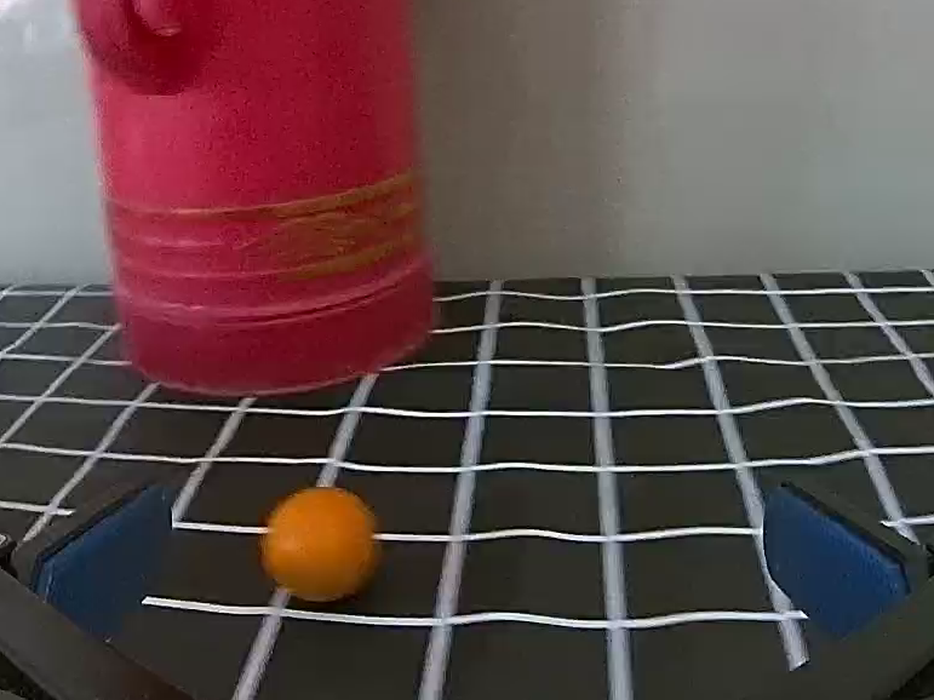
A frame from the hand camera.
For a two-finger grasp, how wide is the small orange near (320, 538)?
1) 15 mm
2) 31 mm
2)
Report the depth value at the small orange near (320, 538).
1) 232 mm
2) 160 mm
1)
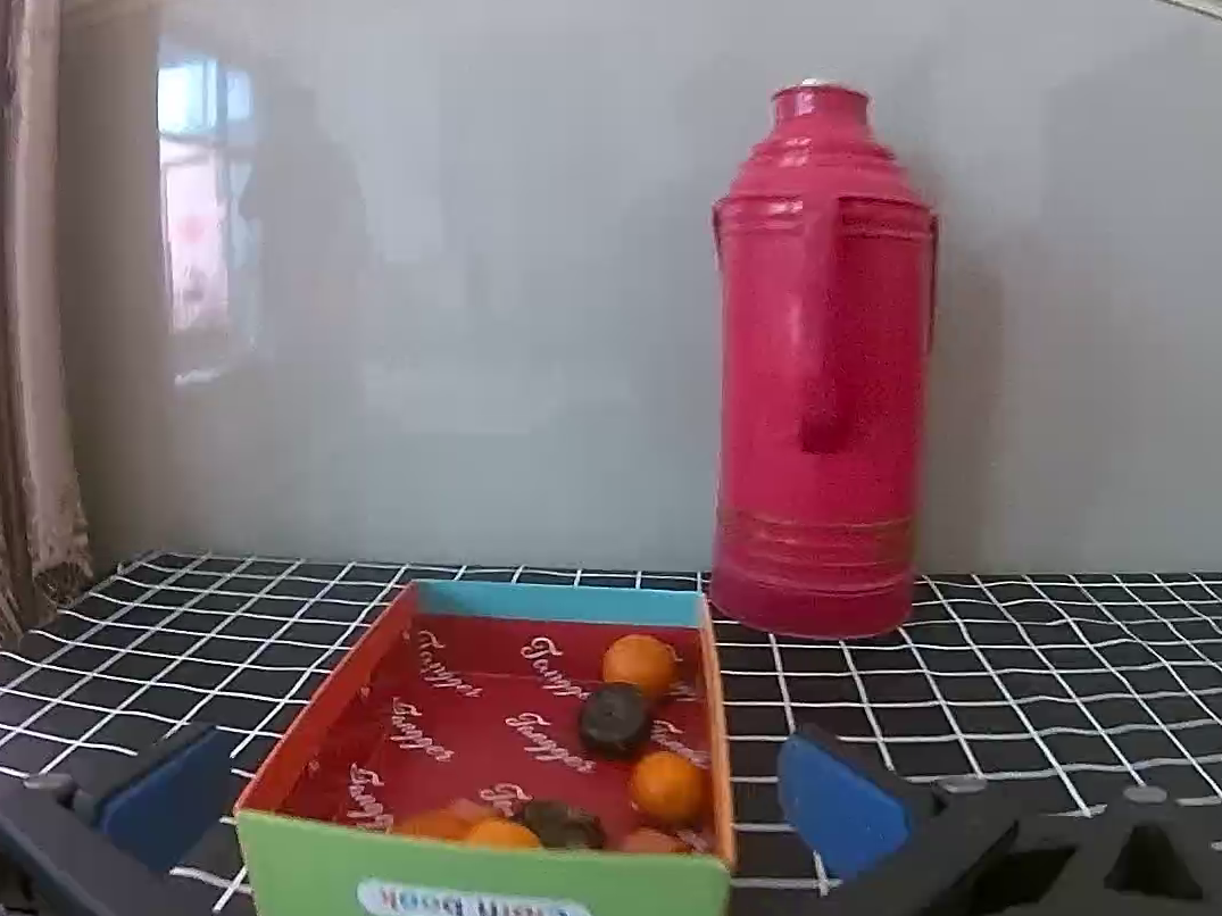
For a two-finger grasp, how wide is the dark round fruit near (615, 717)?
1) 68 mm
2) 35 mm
2)
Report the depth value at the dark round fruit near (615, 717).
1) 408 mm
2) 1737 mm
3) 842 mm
1)
